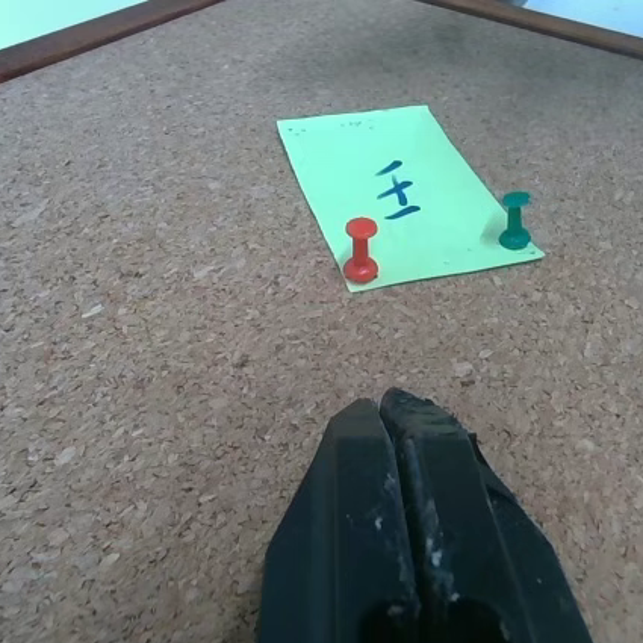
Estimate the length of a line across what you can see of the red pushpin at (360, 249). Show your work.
Actual size ≈ 1.5 cm
Opposite edges: (360, 218), (360, 283)
Size in pixels = 283 - 218 = 65 px
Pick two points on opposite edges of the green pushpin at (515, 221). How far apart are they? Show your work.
Actual size ≈ 1.4 cm
Opposite edges: (515, 191), (515, 248)
Size in pixels = 248 - 191 = 57 px
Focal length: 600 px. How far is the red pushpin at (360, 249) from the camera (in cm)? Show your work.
Depth = focal length * actual size / size in pixels = 600 * 1.5 / 65 = 13.8 cm
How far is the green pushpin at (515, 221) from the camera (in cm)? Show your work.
Depth = focal length * actual size / size in pixels = 600 * 1.4 / 57 = 14.7 cm
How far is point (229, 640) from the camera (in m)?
0.09
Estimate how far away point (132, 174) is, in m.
0.16
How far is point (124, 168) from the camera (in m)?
0.17
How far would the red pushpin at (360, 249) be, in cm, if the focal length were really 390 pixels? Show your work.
Depth = focal length * actual size / size in pixels = 390 * 1.5 / 65 = 9.0 cm
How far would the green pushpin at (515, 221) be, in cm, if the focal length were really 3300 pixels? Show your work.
Depth = focal length * actual size / size in pixels = 3300 * 1.4 / 57 = 81.1 cm
